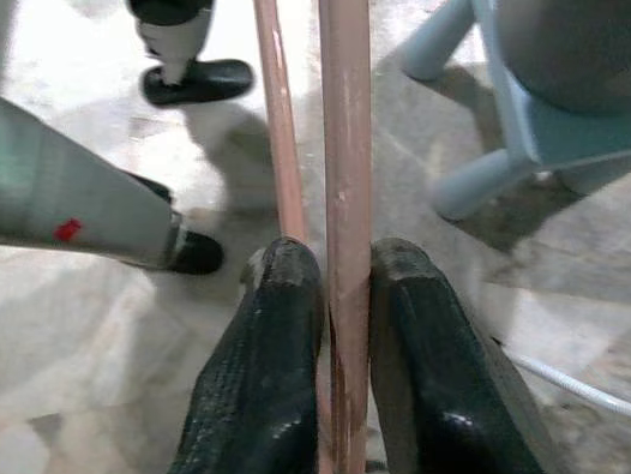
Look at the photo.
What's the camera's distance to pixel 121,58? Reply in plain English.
It's about 815 millimetres away.
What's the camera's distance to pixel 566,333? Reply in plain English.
It's about 867 millimetres away.
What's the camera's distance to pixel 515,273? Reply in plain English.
It's about 864 millimetres away.
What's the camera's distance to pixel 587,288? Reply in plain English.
It's about 877 millimetres away.
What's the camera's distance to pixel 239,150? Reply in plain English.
It's about 815 millimetres away.
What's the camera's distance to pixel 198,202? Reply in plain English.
It's about 803 millimetres away.
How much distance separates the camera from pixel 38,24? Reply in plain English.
That's 817 millimetres.
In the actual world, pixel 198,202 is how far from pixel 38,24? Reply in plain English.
I get 423 millimetres.
